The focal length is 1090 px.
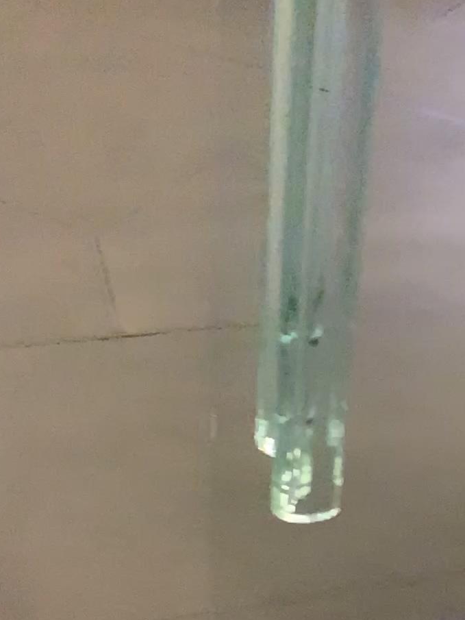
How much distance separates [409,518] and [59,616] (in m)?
0.66

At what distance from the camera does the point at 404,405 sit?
2.27 meters

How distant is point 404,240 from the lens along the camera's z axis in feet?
9.45

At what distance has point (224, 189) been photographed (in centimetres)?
311

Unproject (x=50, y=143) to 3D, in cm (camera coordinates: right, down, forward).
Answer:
(-54, -49, 332)

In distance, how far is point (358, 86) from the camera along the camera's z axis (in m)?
1.24

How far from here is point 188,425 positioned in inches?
86.8

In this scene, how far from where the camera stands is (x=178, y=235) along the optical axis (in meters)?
2.86

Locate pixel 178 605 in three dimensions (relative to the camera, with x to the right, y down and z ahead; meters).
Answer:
(-0.09, 0.49, 1.79)

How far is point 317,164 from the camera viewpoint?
127 cm

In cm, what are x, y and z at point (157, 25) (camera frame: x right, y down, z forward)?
(-28, -106, 421)

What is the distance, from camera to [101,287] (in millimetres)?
2648

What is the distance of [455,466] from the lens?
82.8 inches
